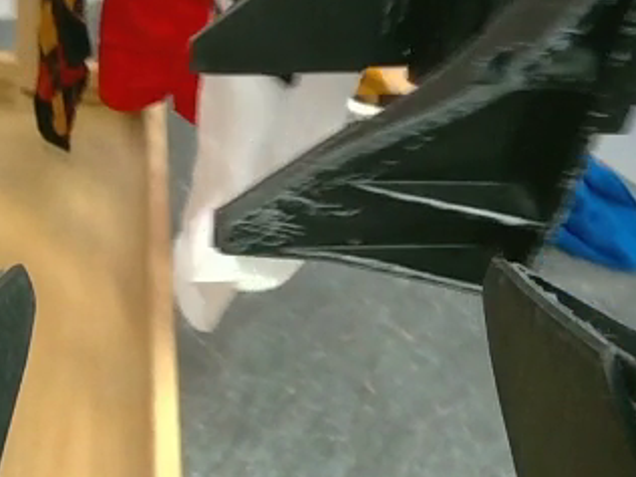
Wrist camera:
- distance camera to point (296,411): 60.0 cm.
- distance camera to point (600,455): 10.3 cm.
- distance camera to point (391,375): 64.6 cm.
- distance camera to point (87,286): 62.7 cm.
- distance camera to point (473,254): 20.7 cm.
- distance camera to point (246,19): 25.6 cm.
